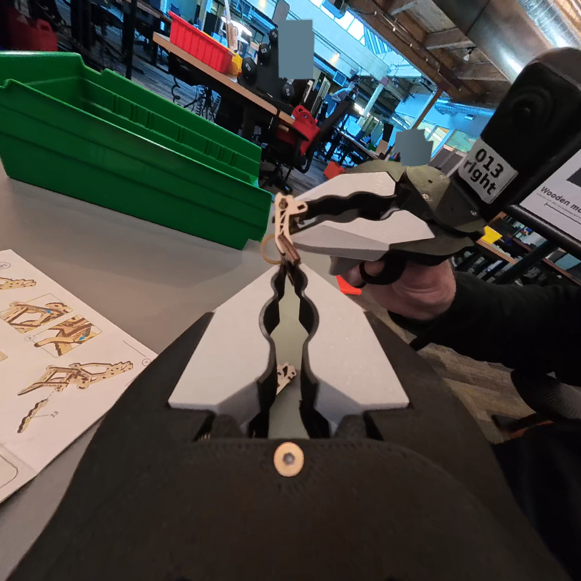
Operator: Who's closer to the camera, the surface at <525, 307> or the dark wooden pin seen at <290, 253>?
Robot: the dark wooden pin seen at <290, 253>
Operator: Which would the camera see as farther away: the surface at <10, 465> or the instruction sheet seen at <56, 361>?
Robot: the instruction sheet seen at <56, 361>
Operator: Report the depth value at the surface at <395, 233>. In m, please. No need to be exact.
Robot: 0.15 m
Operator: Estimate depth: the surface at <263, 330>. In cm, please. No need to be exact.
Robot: 9 cm
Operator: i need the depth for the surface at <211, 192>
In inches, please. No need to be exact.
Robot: 12 in
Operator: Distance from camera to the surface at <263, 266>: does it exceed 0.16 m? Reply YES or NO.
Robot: YES
